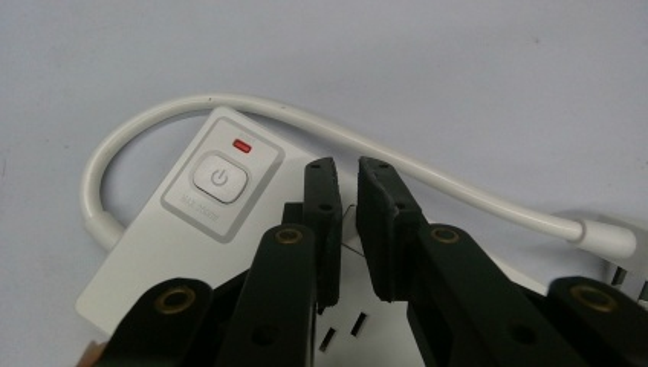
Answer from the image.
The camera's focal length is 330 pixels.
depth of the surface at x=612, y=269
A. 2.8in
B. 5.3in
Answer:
B
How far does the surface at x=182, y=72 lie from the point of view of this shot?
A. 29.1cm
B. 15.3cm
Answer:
B
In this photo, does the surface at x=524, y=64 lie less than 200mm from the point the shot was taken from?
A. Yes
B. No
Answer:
A
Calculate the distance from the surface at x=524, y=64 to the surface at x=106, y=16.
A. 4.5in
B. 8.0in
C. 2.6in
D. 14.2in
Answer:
B
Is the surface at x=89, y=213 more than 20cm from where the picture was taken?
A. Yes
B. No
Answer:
B
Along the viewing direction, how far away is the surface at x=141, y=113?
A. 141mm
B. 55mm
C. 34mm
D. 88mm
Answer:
A
